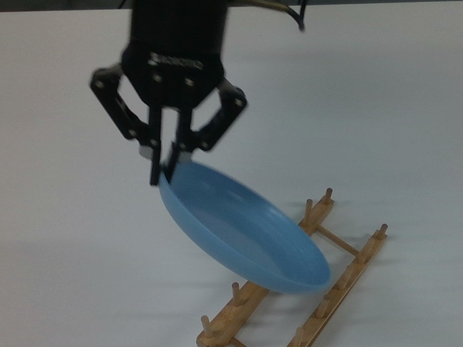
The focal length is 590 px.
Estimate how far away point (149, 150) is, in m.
0.507
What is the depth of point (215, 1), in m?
0.437
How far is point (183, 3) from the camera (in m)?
0.426
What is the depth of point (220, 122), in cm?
50.0
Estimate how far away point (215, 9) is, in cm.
44.1
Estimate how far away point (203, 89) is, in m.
0.485
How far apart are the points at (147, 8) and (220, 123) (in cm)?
11.0
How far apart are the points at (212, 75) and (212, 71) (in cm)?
0.3
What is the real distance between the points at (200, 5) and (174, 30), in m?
0.027
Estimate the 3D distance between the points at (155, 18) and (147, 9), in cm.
0.9
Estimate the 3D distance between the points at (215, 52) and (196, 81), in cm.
2.8
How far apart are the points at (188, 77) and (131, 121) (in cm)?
6.1
